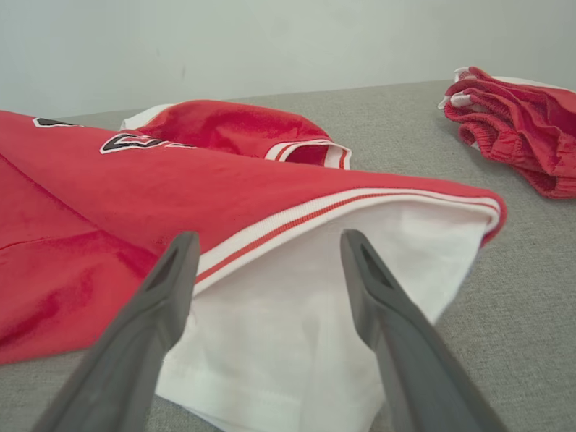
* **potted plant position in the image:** Potted plant not found
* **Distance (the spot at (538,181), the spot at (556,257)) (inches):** 2.8
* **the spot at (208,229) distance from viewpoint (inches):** 6.9
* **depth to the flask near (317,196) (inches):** No flask in this image
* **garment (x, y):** (35,234)
